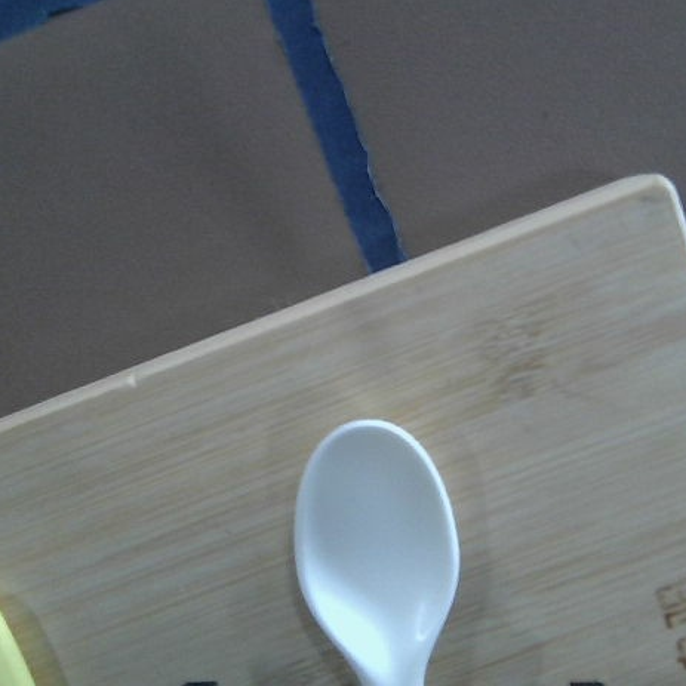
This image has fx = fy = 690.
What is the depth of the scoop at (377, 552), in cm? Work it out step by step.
True size ≈ 3.4 cm
Edges: (295, 552), (458, 552)
Apparent size = 458 − 295 = 163 px
Distance = focal length × true size ÷ apparent size = 690 × 3.4 ÷ 163 = 14.4 cm
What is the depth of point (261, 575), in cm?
15.1
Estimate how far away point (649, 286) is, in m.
0.144
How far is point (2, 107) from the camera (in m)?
0.152
